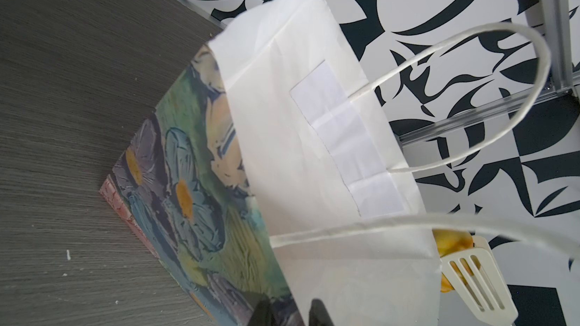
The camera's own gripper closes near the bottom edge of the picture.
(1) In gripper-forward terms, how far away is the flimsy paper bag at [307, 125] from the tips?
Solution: The flimsy paper bag at [307, 125]: 14.2 centimeters.
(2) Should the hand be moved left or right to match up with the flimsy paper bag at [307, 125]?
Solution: My answer: right.
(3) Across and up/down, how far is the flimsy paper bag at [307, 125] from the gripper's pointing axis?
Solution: You'd move 2.3 centimeters right and 3.9 centimeters up.
